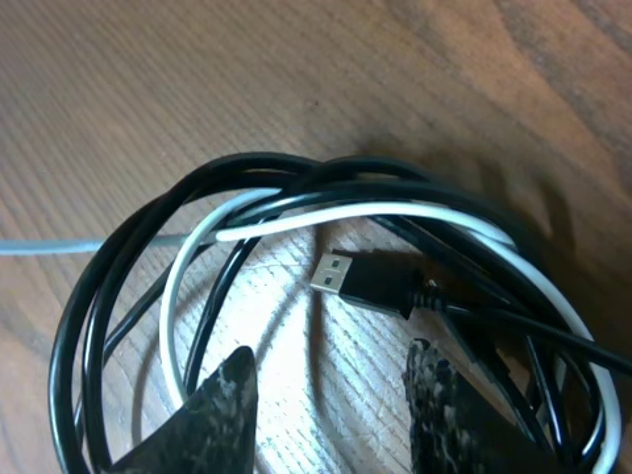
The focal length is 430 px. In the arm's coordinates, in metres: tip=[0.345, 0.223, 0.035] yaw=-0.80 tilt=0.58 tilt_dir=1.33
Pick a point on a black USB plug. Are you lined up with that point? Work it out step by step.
Black USB plug: pixel (375, 282)
Going straight down, the gripper lands at: (368, 350)
Gap right in the picture: about 0.005 m
Gap up in the picture: about 0.023 m
Picture right, in the arm's axes = (cos(yaw), sin(yaw)) = (cos(-0.80), sin(-0.80)) = (0.697, -0.717)
Picture up, in the arm's axes = (-sin(yaw), cos(yaw)) = (0.717, 0.697)
Move = gap right * picture right + gap up * picture up = 0.005 * (0.697, -0.717) + 0.023 * (0.717, 0.697) = (0.020, 0.012) m
Goal = tip + move = (0.345, 0.223) + (0.020, 0.012) = (0.365, 0.235) m
Length of the move = sqrt(0.020^2 + 0.012^2) = 0.023 m
Lined up (within 0.02 m)? 0.023 >= 0.02, so no
